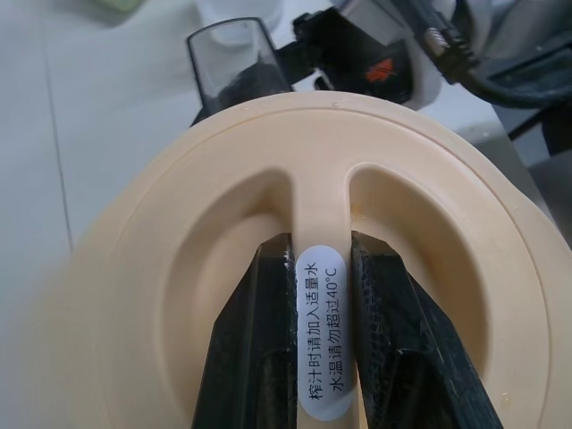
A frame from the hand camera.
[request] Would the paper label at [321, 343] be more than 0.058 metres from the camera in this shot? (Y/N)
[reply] Y
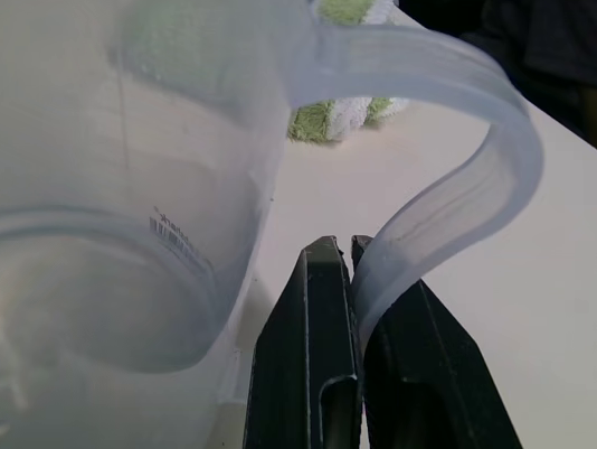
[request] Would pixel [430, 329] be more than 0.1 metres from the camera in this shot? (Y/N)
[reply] N
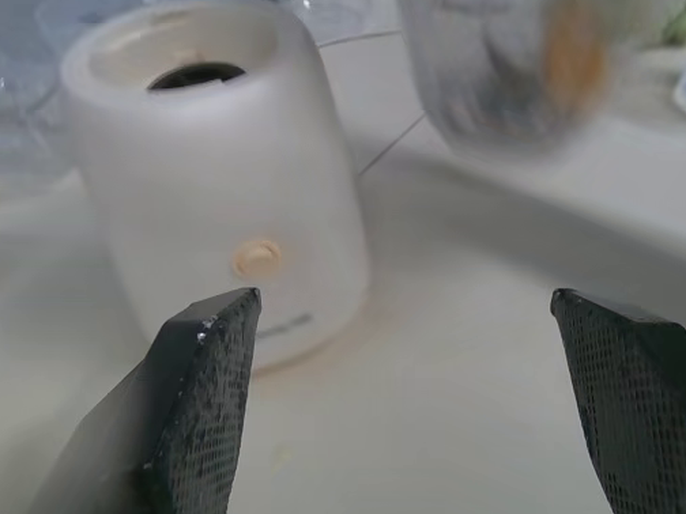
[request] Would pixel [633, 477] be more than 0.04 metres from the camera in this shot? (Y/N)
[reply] Y
